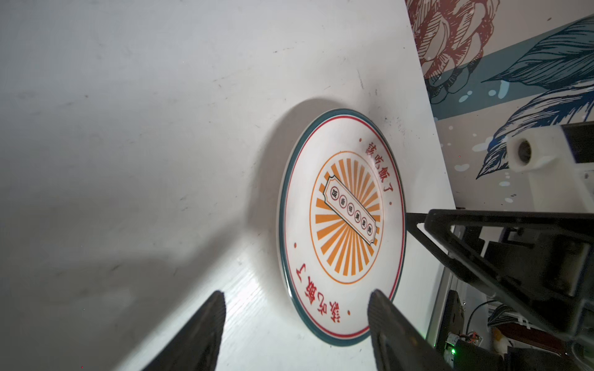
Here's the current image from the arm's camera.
Prompt: from the fingertips, is the top plate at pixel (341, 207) under 200 millimeters away
(Y/N)
Response: Y

